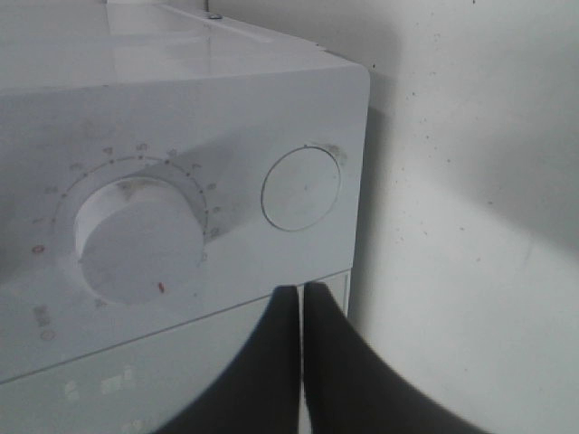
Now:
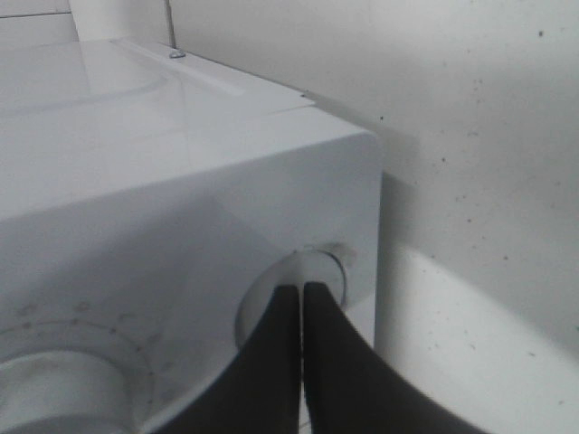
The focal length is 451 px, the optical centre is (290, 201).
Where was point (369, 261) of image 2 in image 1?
[356, 165]
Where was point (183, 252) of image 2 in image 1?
[235, 129]
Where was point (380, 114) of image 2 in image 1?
[373, 63]
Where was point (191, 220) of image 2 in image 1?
[242, 107]
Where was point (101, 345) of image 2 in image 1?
[180, 182]
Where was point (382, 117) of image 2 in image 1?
[374, 65]
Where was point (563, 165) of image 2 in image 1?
[483, 88]
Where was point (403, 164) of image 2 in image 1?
[386, 101]
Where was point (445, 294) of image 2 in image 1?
[409, 194]
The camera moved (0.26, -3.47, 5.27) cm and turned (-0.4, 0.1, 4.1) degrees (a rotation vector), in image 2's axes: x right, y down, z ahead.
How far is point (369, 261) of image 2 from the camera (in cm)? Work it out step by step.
Match in image 1: (356, 165)
Lens distortion: small
With the camera's turn undone = (356, 165) rotated by (0.4, -0.1, -4.1) degrees = (352, 157)
Shift in y = 157 − 261 = -104 px
Pixels from centre = 157 − 201 = -44 px
Depth = (focal length × move down − pixels from centre × move ahead) / shift = (451 × (-3.47) − (-44) × 5.27) / (-104) = (-1564.97 − (-231.88)) / (-104) = -1333.09 / (-104) = 12.8 cm
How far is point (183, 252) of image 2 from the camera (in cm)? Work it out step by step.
Match in image 1: (235, 129)
Lens distortion: small
With the camera's turn undone = (235, 129) rotated by (0.4, -0.1, -4.1) degrees = (229, 130)
Shift in y = 130 − 252 = -122 px
Pixels from centre = 130 − 201 = -71 px
Depth = (focal length × move down − pixels from centre × move ahead) / shift = (451 × (-3.47) − (-71) × 5.27) / (-122) = (-1564.97 − (-374.17)) / (-122) = -1190.8 / (-122) = 9.8 cm
